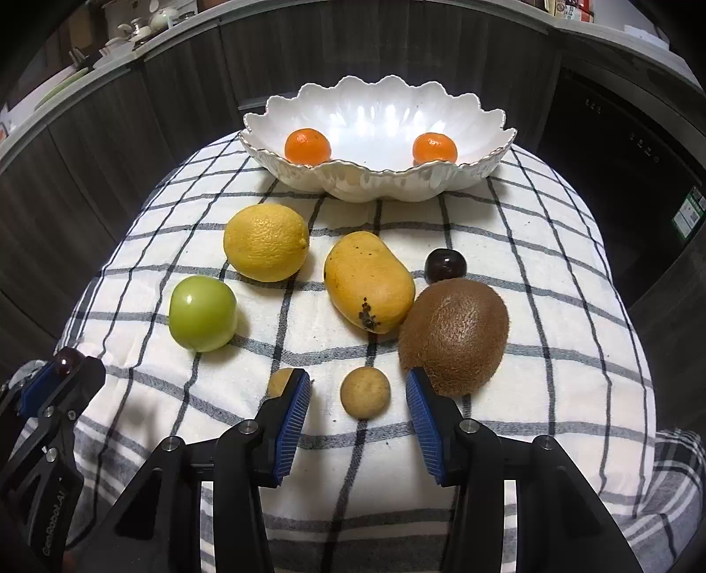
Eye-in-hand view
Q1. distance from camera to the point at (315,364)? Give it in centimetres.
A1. The camera is 15.7 centimetres from the point at (315,364).

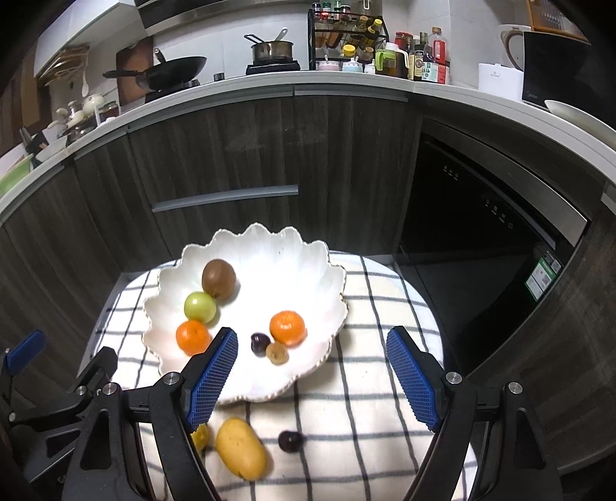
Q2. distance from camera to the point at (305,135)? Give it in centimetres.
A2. The camera is 65.4 centimetres from the point at (305,135).

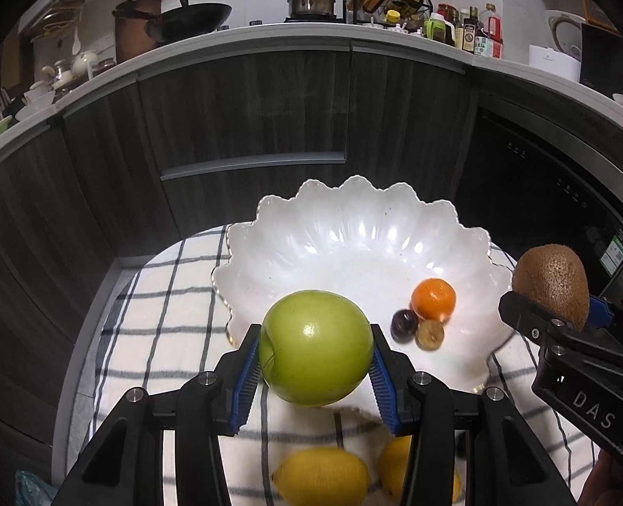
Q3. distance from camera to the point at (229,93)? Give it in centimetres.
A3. The camera is 56.2 centimetres from the point at (229,93).

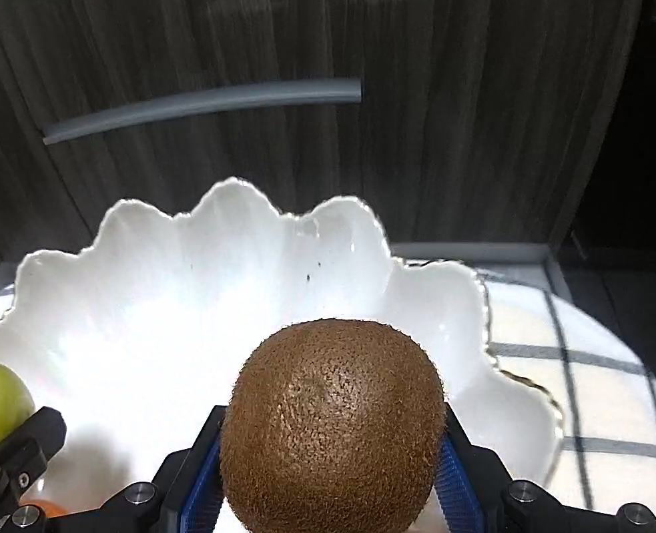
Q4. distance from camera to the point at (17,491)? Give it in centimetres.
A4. The camera is 8.8 centimetres from the point at (17,491).

